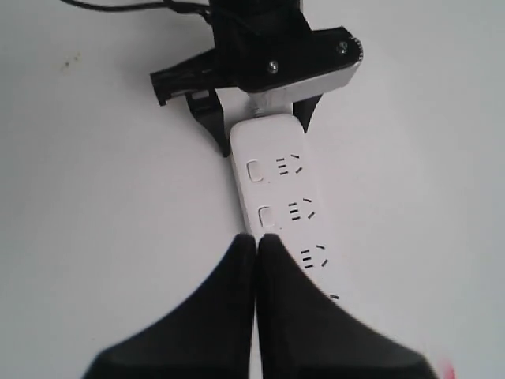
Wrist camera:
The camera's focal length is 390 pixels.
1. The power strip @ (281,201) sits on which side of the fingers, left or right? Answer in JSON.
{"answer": "right"}
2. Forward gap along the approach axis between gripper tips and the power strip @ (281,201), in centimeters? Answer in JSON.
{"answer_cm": 20.6}
